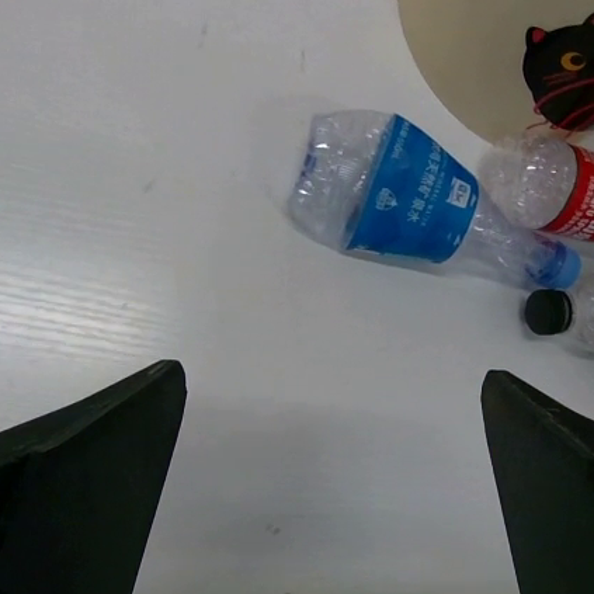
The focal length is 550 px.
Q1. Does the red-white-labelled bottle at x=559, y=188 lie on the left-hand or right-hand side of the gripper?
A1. I'd say right.

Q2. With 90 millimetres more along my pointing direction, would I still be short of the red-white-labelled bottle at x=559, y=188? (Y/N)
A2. Y

